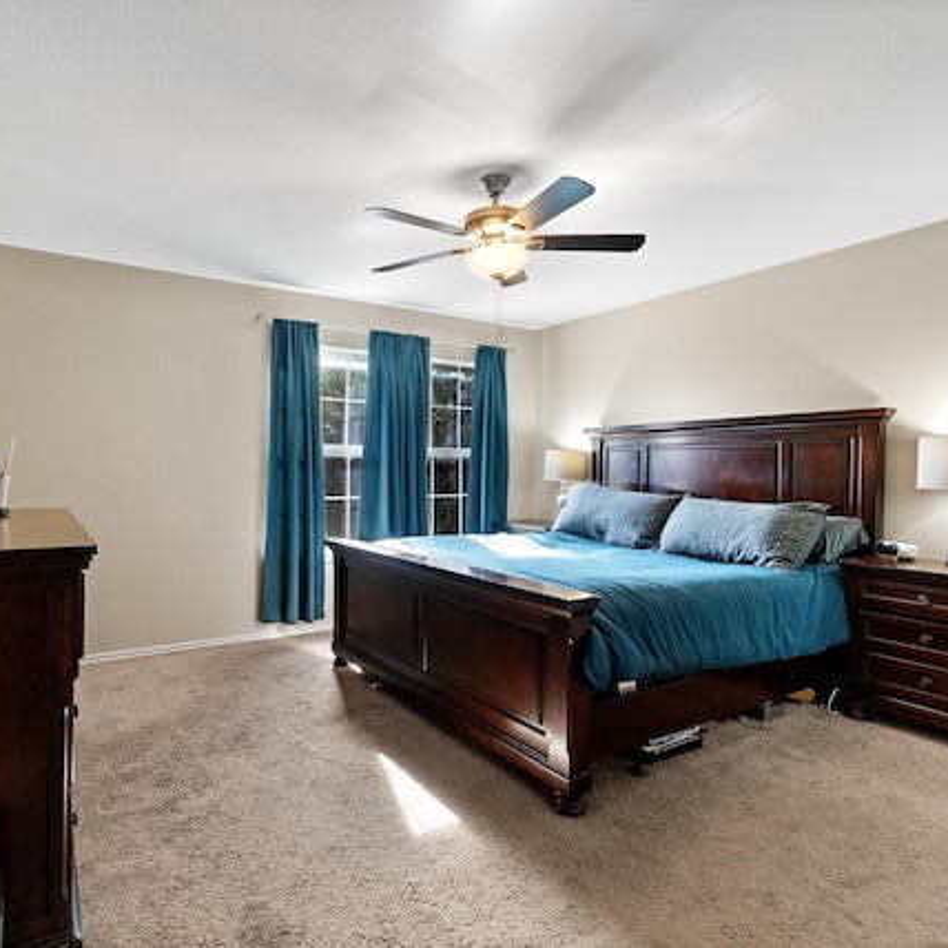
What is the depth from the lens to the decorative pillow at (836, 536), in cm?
342.8
